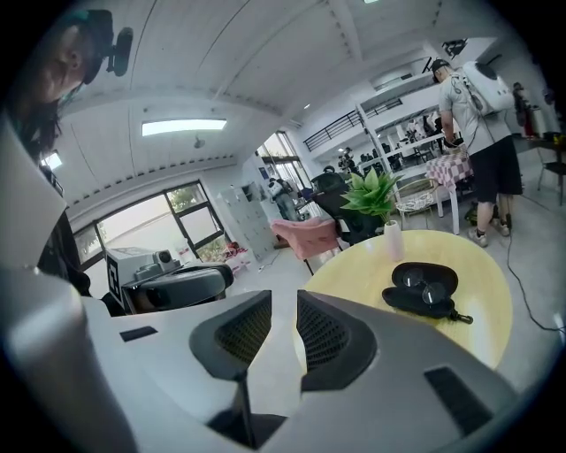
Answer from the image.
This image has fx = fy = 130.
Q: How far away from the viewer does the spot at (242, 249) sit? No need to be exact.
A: about 3.0 m
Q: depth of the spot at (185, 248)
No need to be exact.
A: about 2.1 m
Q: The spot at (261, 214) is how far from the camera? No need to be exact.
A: about 3.4 m
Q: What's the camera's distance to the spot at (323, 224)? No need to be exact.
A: about 1.5 m
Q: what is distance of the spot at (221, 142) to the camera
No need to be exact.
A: about 2.5 m
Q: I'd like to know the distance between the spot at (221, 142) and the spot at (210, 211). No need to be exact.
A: about 1.7 m
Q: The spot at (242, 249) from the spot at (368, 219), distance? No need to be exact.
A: about 2.6 m
